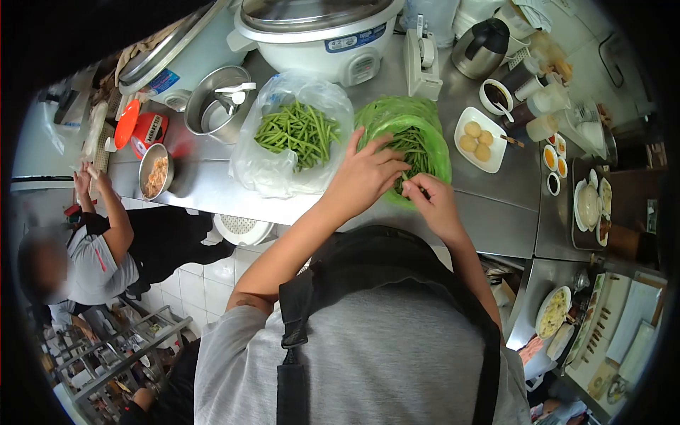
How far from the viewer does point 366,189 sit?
0.978 ft

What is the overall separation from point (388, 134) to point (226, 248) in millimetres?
1236

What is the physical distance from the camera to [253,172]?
0.376m

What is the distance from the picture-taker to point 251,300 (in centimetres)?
29.8

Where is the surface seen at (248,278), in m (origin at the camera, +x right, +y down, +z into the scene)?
(-0.154, 0.093, 0.327)

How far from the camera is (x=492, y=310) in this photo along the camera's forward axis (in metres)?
0.291

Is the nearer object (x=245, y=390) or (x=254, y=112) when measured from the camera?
(x=245, y=390)

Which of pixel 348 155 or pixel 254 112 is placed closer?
pixel 348 155

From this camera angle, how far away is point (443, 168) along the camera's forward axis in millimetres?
411

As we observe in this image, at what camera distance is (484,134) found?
429 millimetres

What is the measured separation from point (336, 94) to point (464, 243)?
1.173 ft

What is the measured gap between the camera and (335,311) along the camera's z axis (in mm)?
186

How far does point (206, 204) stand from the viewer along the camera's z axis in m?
0.539

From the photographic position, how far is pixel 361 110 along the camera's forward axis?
43.3 centimetres

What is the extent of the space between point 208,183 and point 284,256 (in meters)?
0.400

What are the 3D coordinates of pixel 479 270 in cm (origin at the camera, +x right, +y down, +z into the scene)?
(22.8, 8.0, 30.2)

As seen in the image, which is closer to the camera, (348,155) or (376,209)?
(348,155)

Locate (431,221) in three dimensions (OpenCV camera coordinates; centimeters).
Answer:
(13.5, -0.1, 31.1)

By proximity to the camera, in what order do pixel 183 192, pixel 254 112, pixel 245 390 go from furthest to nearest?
pixel 183 192 > pixel 254 112 > pixel 245 390

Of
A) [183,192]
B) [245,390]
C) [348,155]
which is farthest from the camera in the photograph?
[183,192]

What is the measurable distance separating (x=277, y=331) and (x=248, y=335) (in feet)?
0.249

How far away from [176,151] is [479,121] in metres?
0.918

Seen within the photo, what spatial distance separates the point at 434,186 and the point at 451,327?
21.0cm
